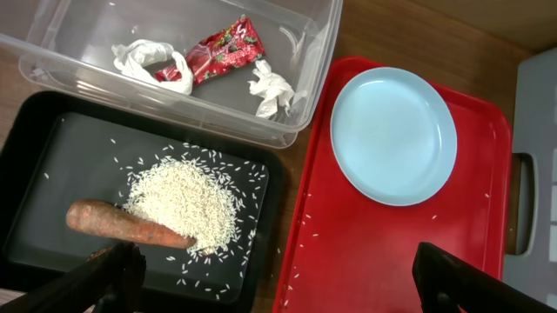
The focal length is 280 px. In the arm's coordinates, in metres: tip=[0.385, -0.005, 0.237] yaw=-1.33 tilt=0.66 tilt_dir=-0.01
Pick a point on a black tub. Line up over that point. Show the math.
Black tub: at (35, 218)
Spot straight below the gripper: (238, 221)
Gap right in the picture ≈ -0.212 m
Gap up in the picture ≈ 0.002 m
Picture right, in the arm's axes = (cos(yaw), sin(yaw)) = (cos(-1.33), sin(-1.33)) = (0.238, -0.971)
Picture up, in the arm's axes = (-sin(yaw), cos(yaw)) = (0.971, 0.238)
Move = gap right × picture right + gap up × picture up = -0.212 × (0.238, -0.971) + 0.002 × (0.971, 0.238) = (-0.049, 0.206) m
Target = tip + move = (0.385, -0.005) + (-0.049, 0.206) = (0.336, 0.201) m
Distance to move = √((-0.049)² + 0.206²) = 0.212 m
Already lined up (within 0.02 m)? 0.212 ≥ 0.02, so no
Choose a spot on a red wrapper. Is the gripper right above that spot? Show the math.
Red wrapper: at (222, 52)
Spot straight below the gripper: (238, 221)
Gap right in the picture ≈ -0.028 m
Gap up in the picture ≈ 0.200 m
Picture right, in the arm's axes = (cos(yaw), sin(yaw)) = (cos(-1.33), sin(-1.33)) = (0.238, -0.971)
Picture up, in the arm's axes = (-sin(yaw), cos(yaw)) = (0.971, 0.238)
Move = gap right × picture right + gap up × picture up = -0.028 × (0.238, -0.971) + 0.200 × (0.971, 0.238) = (0.188, 0.075) m
Target = tip + move = (0.385, -0.005) + (0.188, 0.075) = (0.573, 0.070) m
Distance to move = √(0.188² + 0.075²) = 0.202 m
Lined up (within 0.02 m)? 0.202 ≥ 0.02, so no
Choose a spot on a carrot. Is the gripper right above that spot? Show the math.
Carrot: at (123, 223)
Spot straight below the gripper: (238, 221)
Gap right in the picture ≈ -0.119 m
Gap up in the picture ≈ -0.001 m
Picture right, in the arm's axes = (cos(yaw), sin(yaw)) = (cos(-1.33), sin(-1.33)) = (0.238, -0.971)
Picture up, in the arm's axes = (-sin(yaw), cos(yaw)) = (0.971, 0.238)
Move = gap right × picture right + gap up × picture up = -0.119 × (0.238, -0.971) + (-0.001) × (0.971, 0.238) = (-0.029, 0.115) m
Target = tip + move = (0.385, -0.005) + (-0.029, 0.115) = (0.356, 0.110) m
Distance to move = √((-0.029)² + 0.115²) = 0.119 m
Lined up (within 0.02 m)? 0.119 ≥ 0.02, so no
